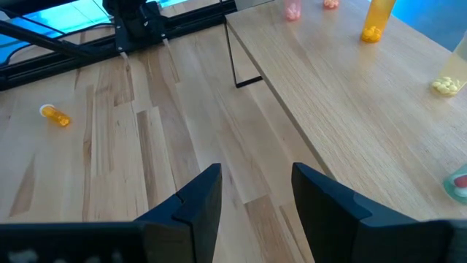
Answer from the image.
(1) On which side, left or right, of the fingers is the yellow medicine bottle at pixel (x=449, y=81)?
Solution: right
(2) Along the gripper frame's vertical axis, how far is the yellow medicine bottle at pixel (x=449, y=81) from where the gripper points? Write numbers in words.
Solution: up two centimetres
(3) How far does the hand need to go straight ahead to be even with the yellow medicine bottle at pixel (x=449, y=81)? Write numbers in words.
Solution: thirteen centimetres
